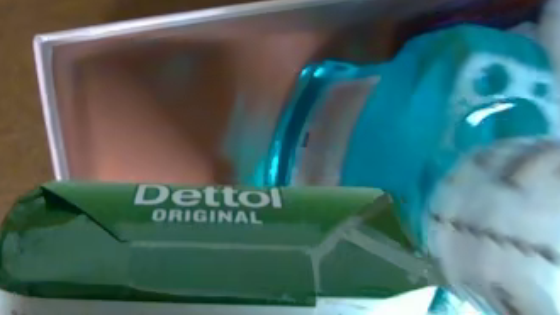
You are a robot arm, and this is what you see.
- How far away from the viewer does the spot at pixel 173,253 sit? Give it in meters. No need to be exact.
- 0.06 m
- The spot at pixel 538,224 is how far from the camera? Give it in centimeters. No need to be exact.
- 8 cm
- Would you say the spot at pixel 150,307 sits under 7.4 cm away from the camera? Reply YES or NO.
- YES
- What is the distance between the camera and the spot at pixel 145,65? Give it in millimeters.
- 226 mm
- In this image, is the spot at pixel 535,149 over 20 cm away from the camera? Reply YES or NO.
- NO
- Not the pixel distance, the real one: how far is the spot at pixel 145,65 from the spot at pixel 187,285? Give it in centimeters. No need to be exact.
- 18 cm
